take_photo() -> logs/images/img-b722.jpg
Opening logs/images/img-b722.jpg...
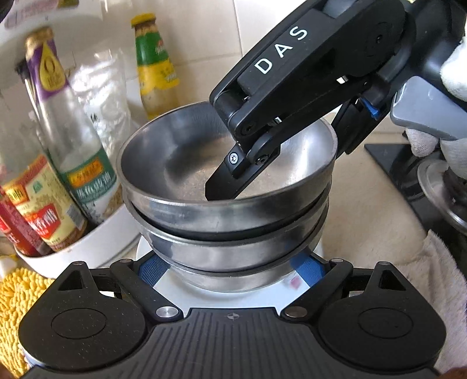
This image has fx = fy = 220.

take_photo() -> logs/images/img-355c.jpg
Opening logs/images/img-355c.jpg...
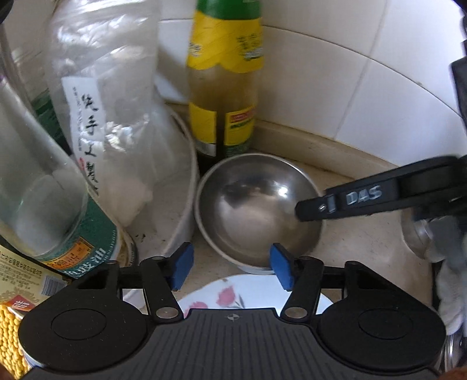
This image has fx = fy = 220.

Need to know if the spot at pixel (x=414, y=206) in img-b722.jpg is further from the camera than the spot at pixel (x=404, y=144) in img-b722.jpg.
No
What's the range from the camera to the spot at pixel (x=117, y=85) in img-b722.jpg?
Approximately 0.211m
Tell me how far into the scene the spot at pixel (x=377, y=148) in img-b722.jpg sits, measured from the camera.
Approximately 0.346m
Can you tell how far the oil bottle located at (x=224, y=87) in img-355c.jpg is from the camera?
Approximately 0.147m
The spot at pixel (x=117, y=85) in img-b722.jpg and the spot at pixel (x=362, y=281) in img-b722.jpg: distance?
Approximately 0.293m
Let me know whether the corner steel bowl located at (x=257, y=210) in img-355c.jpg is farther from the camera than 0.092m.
Yes
